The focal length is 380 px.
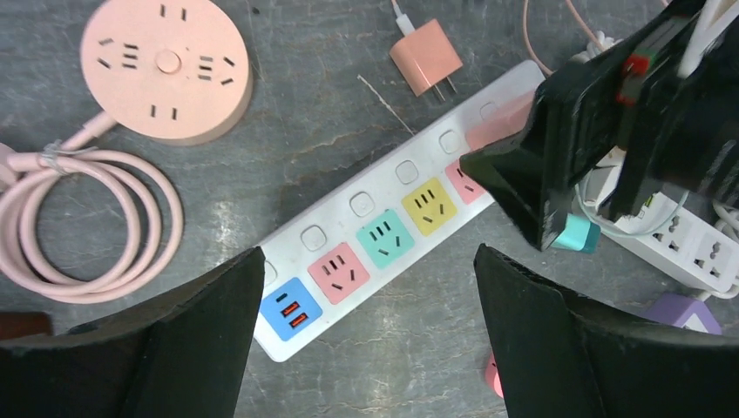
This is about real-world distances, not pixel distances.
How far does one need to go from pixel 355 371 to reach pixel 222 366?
0.218 m

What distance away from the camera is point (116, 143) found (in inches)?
10.38

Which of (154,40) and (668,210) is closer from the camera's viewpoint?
(154,40)

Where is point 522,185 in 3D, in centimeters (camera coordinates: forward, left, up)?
(20.5, -8.0, 1.4)

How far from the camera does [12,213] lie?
0.789 feet

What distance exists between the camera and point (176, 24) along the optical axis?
24.5cm

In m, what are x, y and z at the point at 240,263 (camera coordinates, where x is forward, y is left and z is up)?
(0.122, 0.044, -0.017)

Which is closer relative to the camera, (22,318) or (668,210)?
(22,318)

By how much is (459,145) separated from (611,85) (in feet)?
0.500

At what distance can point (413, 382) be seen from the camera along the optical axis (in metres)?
0.316

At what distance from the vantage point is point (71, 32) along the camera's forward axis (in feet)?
0.842

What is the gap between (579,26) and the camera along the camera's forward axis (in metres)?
0.350

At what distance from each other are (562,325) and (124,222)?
0.940 ft

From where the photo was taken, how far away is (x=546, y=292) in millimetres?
95

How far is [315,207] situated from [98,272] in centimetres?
15.9

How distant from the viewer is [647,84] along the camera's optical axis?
0.441 feet

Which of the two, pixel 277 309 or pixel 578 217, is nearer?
pixel 277 309
